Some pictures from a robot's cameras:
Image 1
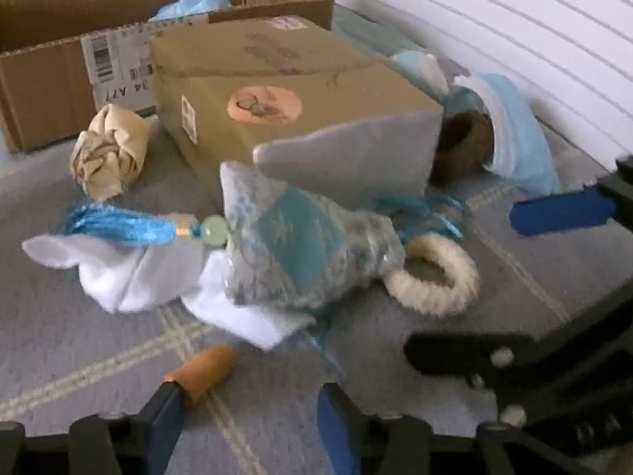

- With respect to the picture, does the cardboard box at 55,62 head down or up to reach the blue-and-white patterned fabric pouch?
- down
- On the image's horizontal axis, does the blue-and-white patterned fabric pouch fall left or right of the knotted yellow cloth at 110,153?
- right
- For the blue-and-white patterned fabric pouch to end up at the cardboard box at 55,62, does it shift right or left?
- left
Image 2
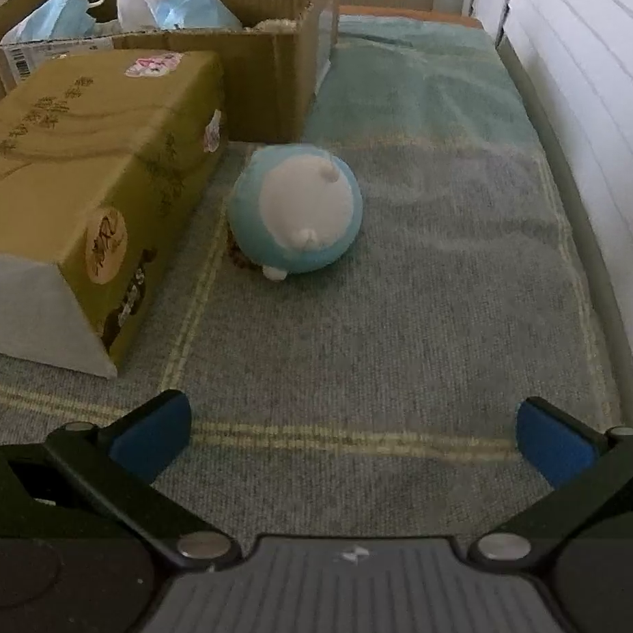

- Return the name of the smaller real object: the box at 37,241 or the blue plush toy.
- the blue plush toy
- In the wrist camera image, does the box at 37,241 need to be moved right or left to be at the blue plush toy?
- right
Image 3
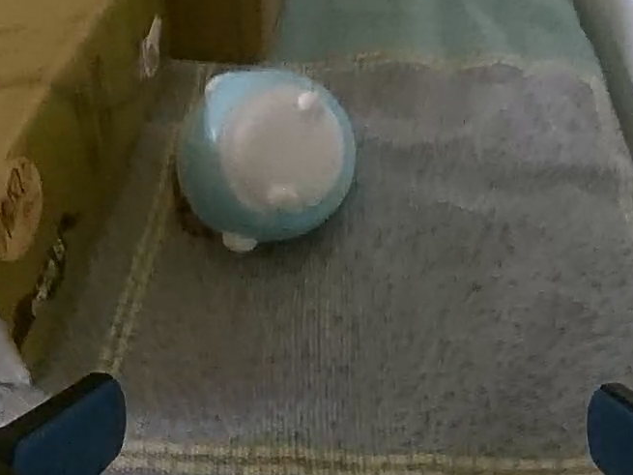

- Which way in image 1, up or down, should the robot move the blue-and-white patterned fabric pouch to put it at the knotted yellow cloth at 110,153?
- up
